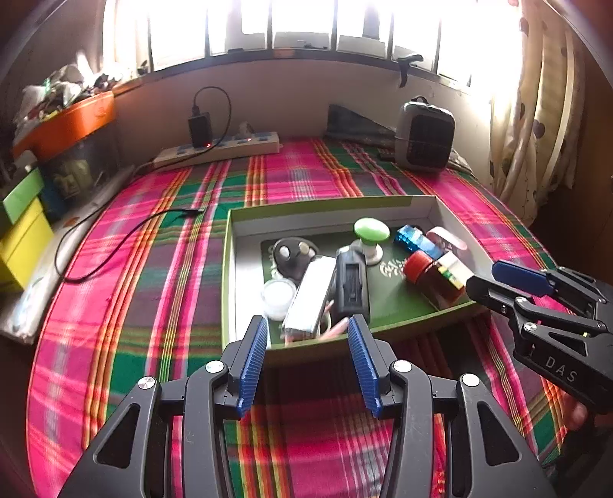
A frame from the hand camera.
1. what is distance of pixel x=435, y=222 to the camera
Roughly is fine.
0.26 m
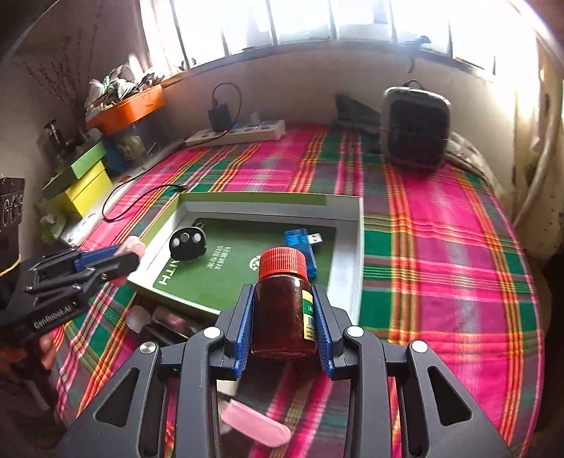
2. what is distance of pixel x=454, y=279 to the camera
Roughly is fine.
0.16 m
